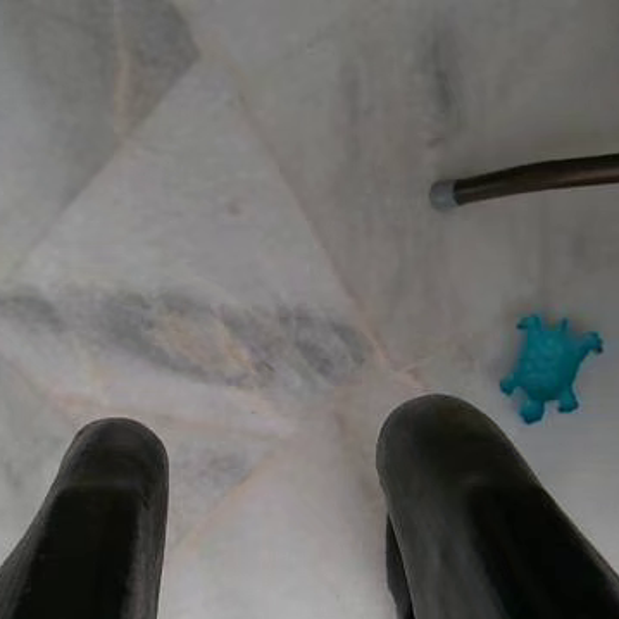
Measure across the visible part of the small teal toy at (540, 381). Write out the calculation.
Real size ~ 9.8 cm
Endpoints: (524, 421), (567, 319)
Apparent size = sqrt((567 - 524)**2 + (421 - 319)**2) = 111 px
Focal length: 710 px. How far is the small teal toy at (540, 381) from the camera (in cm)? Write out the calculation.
Distance = focal length * real size / apparent size = 710 * 9.8 / 111 = 62.7 cm
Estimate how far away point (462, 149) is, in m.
0.658
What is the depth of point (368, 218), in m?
0.673
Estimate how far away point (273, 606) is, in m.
0.683
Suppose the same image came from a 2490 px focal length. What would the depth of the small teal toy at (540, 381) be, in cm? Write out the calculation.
Distance = focal length * real size / apparent size = 2490 * 9.8 / 111 = 219.8 cm
